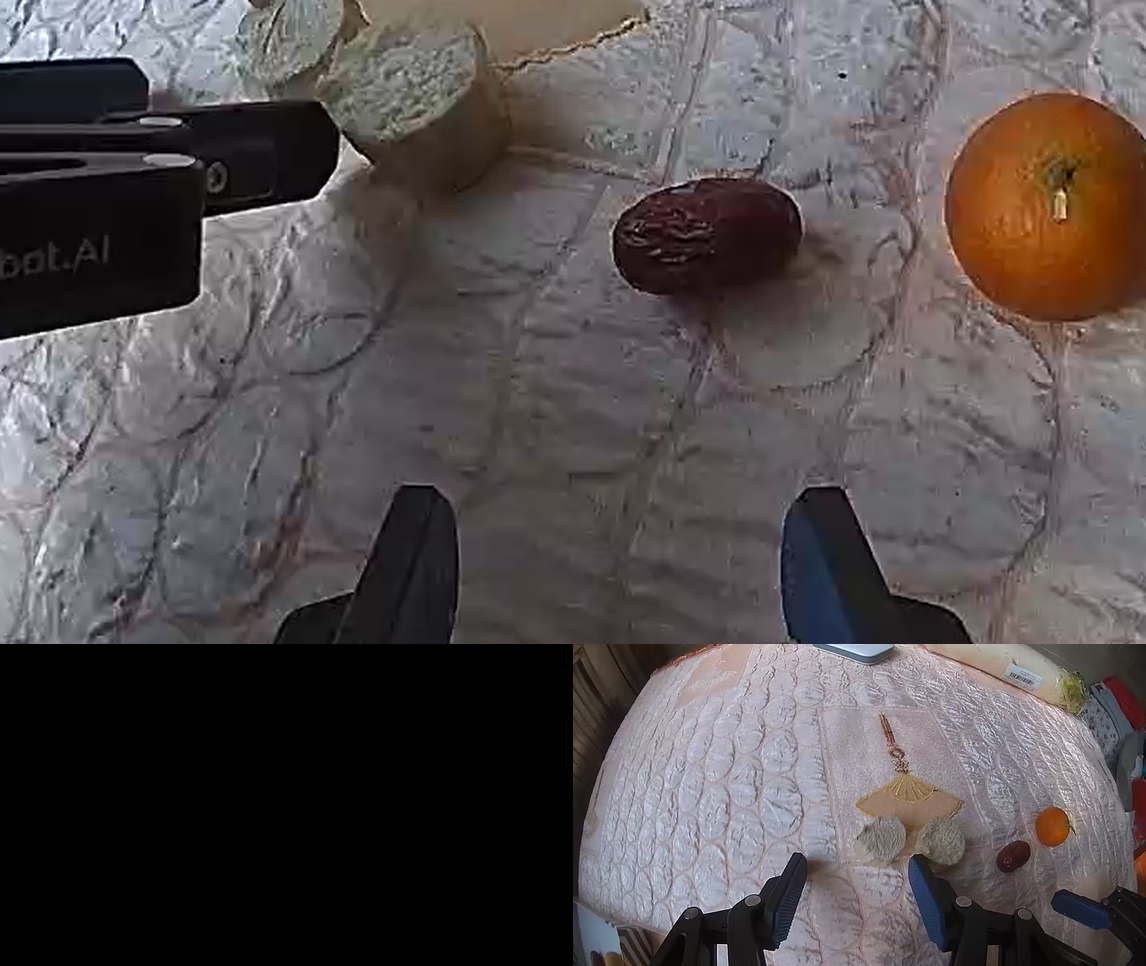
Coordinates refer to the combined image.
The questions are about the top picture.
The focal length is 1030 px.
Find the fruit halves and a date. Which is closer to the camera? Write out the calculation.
Fruit halves: at (396, 77), depth ≈ 18.4 cm
Date: at (705, 236), depth ≈ 15.4 cm
Comparison: 15.4 < 18.4
Closer to the camera: date
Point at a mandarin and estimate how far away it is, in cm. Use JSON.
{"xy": [1054, 205], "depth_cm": 12.7}
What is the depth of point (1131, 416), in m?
0.135
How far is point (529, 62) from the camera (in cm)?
20.1
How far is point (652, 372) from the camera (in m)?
0.161
